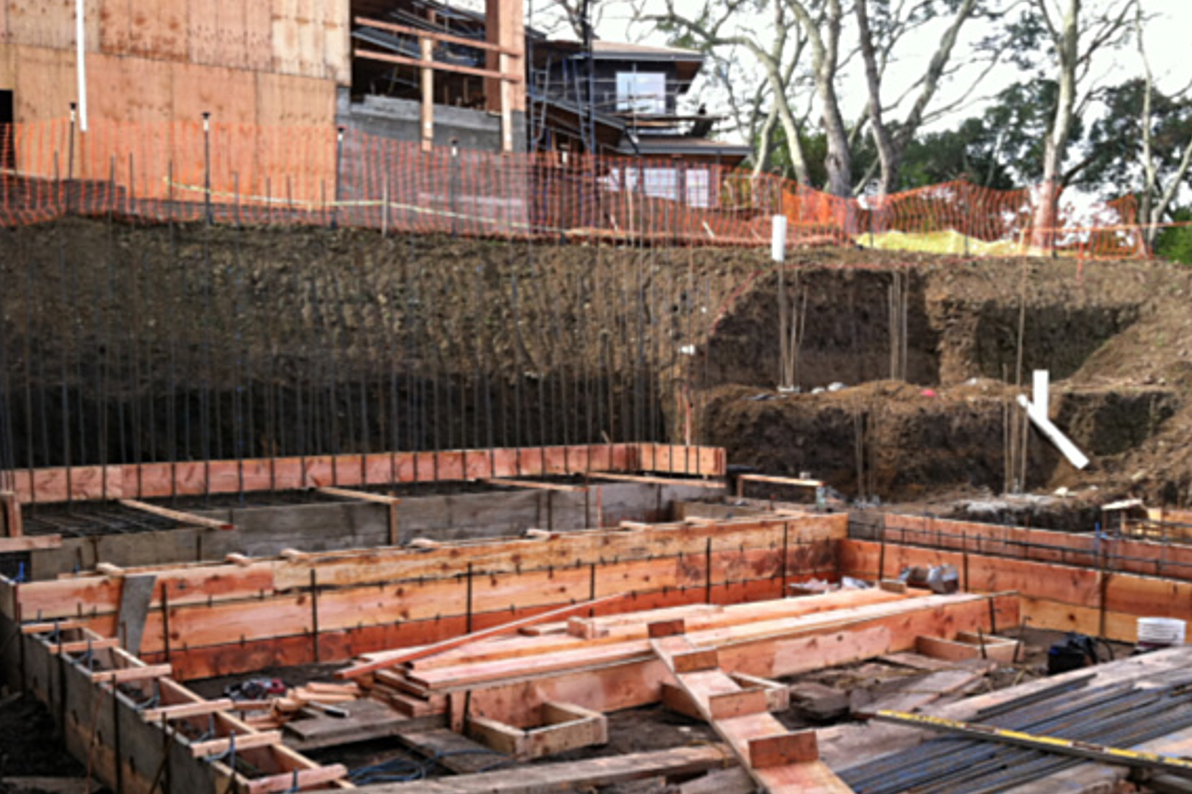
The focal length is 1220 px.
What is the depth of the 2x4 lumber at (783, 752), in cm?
419.3
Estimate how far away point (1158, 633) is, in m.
7.758
